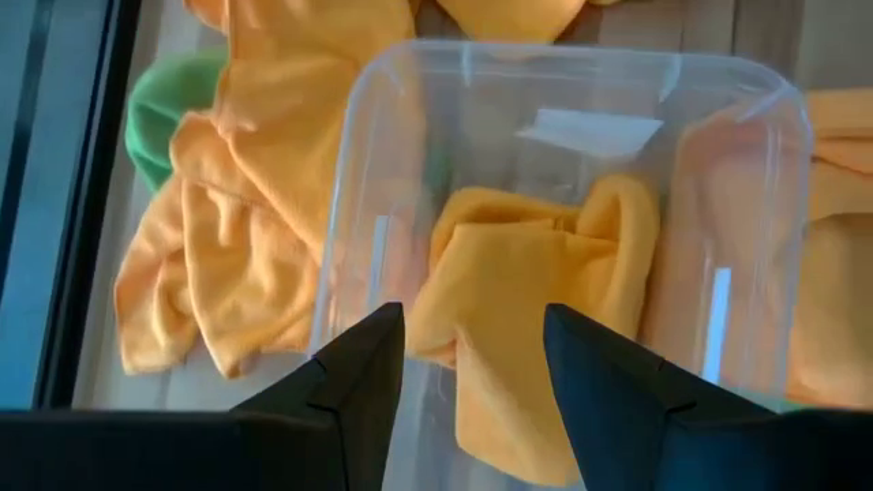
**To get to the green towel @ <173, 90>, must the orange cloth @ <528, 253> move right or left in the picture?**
left

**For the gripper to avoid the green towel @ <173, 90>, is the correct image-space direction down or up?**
down

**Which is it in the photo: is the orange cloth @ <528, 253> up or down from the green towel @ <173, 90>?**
down

